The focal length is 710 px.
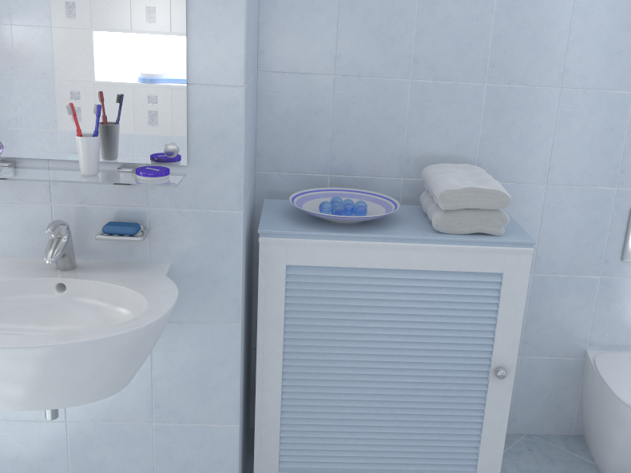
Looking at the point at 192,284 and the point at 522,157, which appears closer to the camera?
the point at 192,284

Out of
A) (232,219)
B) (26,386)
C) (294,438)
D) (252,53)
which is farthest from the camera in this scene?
(294,438)

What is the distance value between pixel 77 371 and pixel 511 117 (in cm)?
159

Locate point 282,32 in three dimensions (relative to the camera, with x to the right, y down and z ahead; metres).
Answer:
(-0.11, -0.65, 2.28)

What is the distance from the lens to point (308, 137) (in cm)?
238

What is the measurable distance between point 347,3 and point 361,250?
80cm

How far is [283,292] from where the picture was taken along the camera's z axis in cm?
211

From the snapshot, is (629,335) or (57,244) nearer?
(57,244)

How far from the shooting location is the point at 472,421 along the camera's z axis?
225 cm

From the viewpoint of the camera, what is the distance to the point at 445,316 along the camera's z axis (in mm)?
2151

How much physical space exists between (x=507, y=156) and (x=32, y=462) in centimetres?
180

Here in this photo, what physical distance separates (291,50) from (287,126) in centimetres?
25

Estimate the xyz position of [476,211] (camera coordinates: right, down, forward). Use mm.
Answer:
(473, -74, 2064)

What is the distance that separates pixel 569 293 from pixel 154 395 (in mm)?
1503

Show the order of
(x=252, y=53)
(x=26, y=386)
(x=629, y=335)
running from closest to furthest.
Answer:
(x=26, y=386), (x=252, y=53), (x=629, y=335)

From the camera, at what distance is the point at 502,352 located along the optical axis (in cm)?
218

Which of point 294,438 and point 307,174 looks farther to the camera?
point 307,174

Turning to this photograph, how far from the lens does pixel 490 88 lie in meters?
2.34

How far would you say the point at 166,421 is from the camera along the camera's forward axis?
83.6 inches

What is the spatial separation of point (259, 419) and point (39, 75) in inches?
46.8

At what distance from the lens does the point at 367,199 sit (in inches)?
91.0

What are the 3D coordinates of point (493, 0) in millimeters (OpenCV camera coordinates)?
(571, -758, 2255)

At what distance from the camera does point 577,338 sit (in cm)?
263
